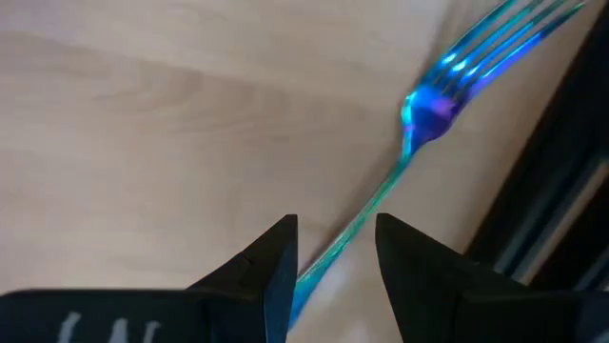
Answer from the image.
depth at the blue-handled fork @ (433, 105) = 0.13 metres
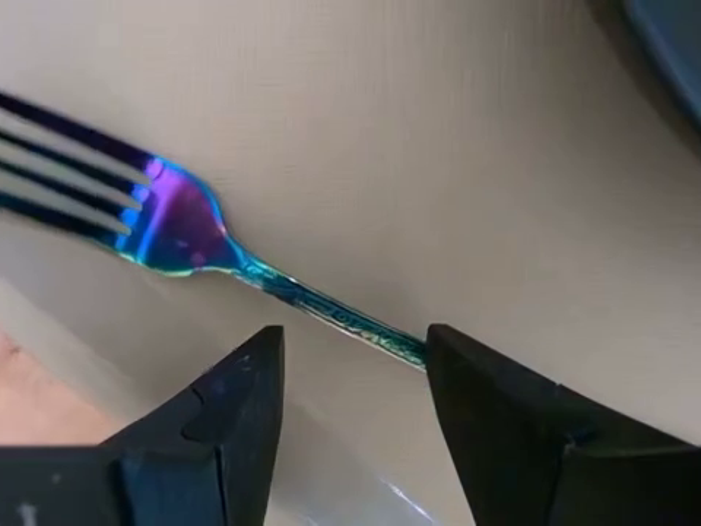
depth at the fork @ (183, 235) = 0.11 metres
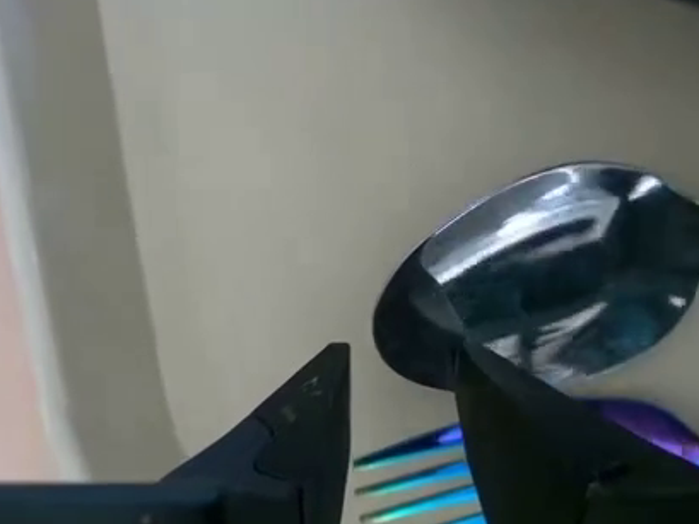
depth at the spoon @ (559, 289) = 0.11 metres
